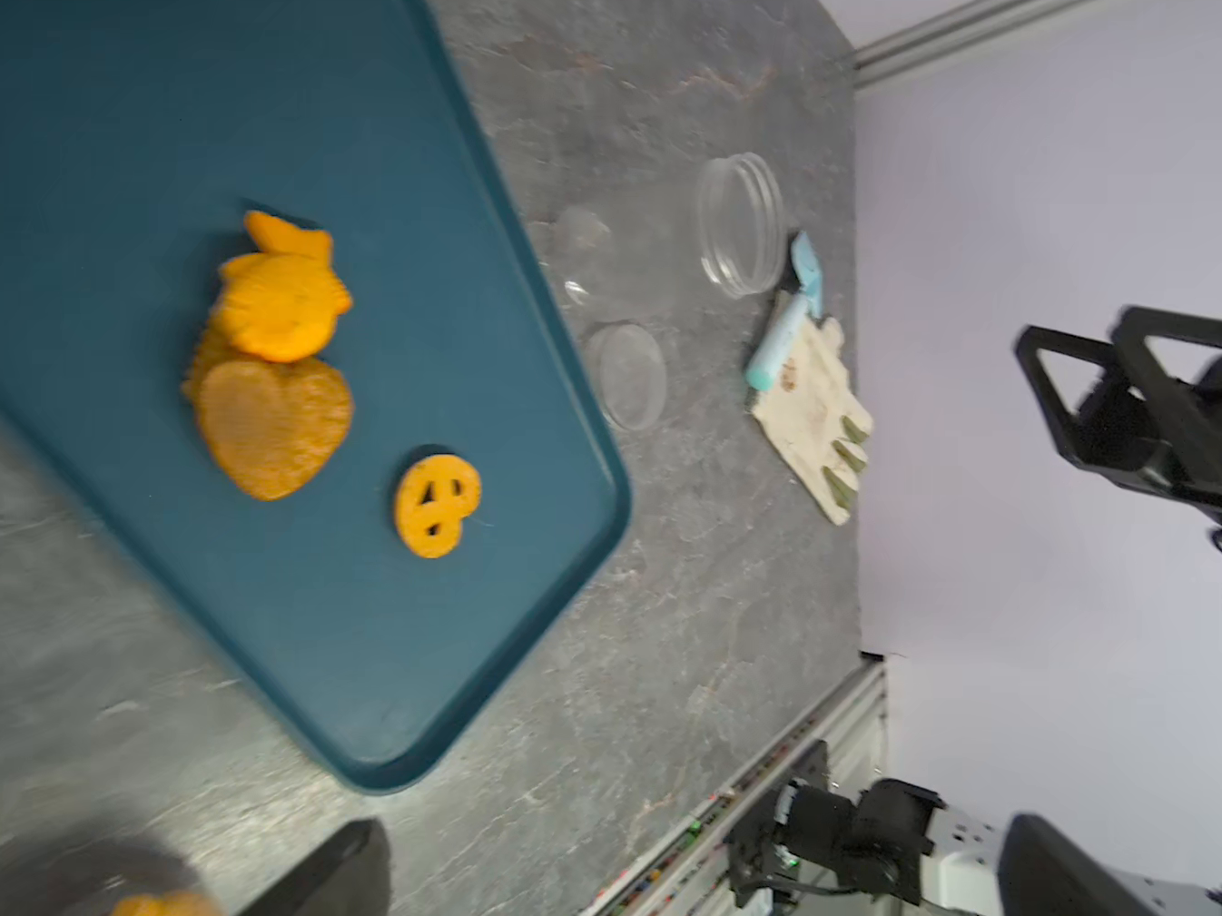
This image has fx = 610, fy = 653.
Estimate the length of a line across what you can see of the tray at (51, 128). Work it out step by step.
True size ≈ 22.3 cm
Edge pixels: (46, 463), (456, 80)
Size in the image = sqrt((456 - 46)^2 + (463 - 80)^2) = 561 px
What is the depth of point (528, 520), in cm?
34.2
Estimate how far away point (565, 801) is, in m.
0.38
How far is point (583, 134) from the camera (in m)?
0.37
